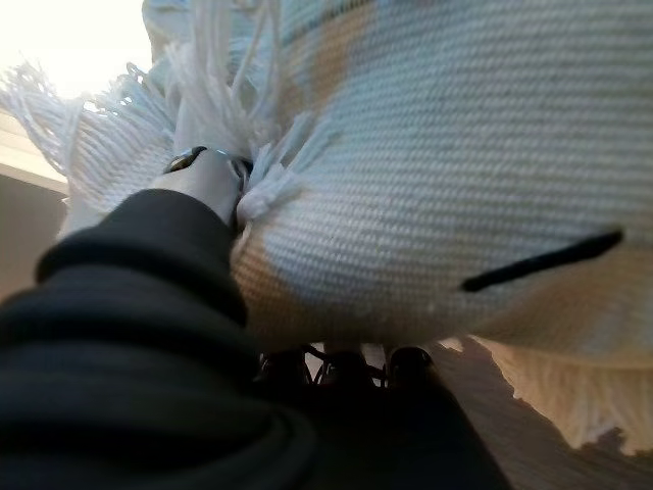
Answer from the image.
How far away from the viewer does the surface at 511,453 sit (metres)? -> 0.362
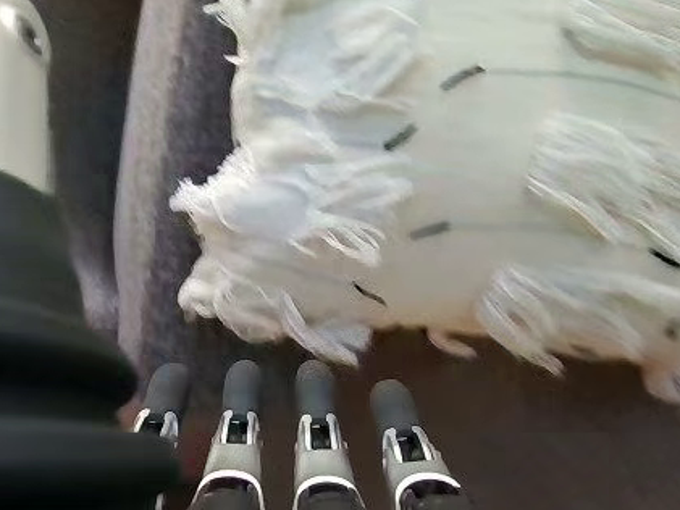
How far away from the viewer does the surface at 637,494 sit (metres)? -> 0.406
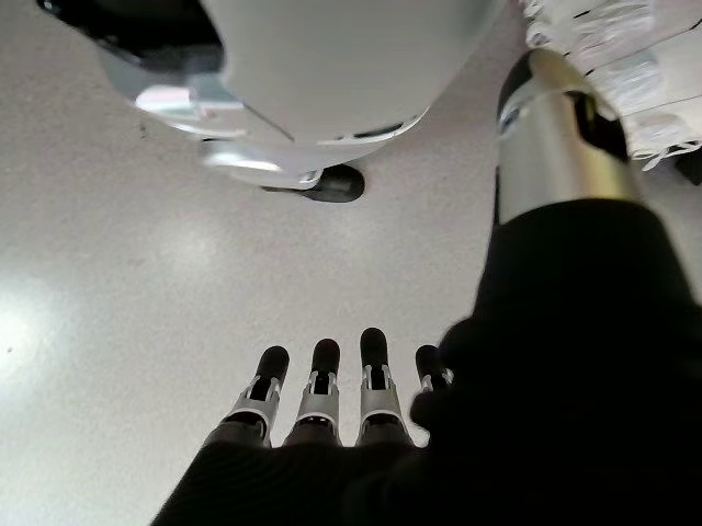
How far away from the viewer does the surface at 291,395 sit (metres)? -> 0.616
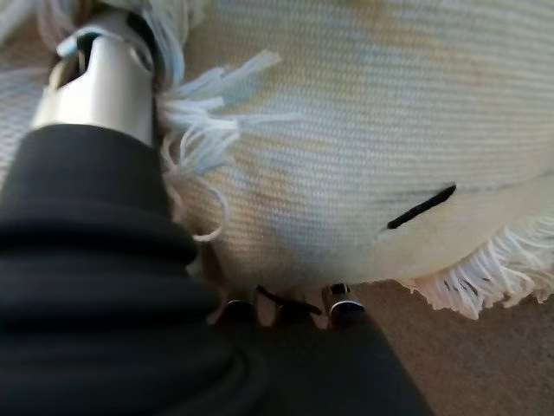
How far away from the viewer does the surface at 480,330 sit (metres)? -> 0.236
